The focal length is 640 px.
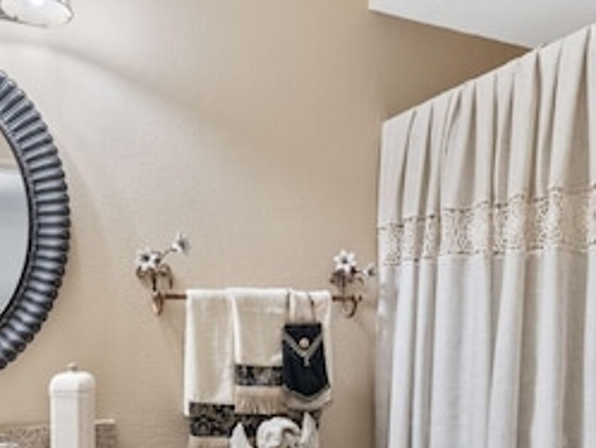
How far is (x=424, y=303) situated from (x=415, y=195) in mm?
316

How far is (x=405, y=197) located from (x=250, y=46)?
634 mm

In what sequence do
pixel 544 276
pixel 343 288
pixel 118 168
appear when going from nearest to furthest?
1. pixel 544 276
2. pixel 118 168
3. pixel 343 288

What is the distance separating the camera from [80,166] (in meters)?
1.64

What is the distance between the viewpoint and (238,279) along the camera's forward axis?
5.95ft

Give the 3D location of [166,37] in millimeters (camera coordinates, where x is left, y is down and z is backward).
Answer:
(369, -501, -1810)

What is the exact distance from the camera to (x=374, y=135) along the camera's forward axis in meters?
2.11

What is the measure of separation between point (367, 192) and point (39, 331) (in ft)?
3.54

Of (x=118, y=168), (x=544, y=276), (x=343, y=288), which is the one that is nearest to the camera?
(x=544, y=276)

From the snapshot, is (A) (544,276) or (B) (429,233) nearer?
(A) (544,276)

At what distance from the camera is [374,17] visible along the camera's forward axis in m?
2.16

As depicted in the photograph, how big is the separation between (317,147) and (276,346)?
642mm

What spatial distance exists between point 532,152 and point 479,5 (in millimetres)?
733

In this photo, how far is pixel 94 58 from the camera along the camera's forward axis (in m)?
1.70

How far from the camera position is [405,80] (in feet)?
7.17

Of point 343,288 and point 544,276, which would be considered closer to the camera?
point 544,276

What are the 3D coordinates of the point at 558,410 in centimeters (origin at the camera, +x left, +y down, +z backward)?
(-55, 40, -134)

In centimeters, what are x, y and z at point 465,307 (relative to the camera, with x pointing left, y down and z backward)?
(-42, 22, -164)

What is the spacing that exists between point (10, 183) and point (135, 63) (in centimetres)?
47

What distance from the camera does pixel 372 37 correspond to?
7.05ft

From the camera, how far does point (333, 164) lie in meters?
2.03

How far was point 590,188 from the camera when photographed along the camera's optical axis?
1364 mm
